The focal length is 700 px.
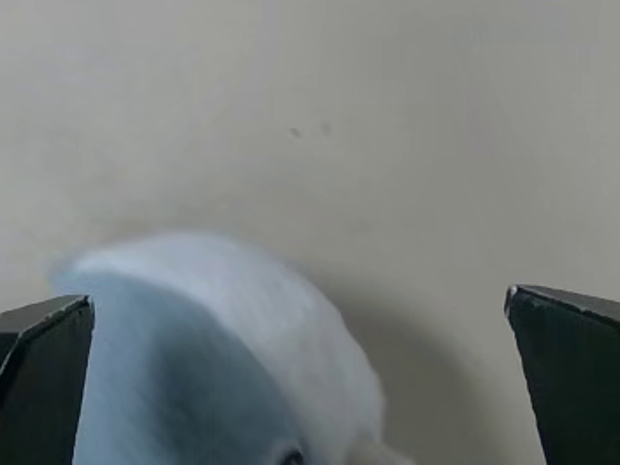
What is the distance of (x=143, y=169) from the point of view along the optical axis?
0.673 ft

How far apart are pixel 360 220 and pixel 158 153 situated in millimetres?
65

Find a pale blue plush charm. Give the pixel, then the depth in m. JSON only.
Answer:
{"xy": [209, 434], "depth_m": 0.117}

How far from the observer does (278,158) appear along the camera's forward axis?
202mm

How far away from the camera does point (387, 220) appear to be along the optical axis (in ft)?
0.619

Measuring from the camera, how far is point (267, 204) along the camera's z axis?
195 millimetres

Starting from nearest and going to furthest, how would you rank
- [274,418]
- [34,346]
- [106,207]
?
[34,346]
[274,418]
[106,207]

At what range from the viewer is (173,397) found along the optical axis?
4.53 inches

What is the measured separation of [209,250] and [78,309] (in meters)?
0.032

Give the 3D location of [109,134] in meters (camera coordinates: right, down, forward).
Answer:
(-0.063, -0.031, 0.213)

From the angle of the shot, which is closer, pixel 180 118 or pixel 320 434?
pixel 320 434

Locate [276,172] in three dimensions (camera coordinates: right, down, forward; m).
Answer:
(-0.010, -0.017, 0.199)

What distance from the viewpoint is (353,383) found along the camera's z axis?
128 mm

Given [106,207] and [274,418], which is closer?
[274,418]

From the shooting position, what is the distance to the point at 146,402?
0.370ft

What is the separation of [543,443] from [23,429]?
0.069 meters

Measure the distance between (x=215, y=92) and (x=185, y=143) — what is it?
0.020m

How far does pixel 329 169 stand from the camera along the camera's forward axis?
19.8 cm
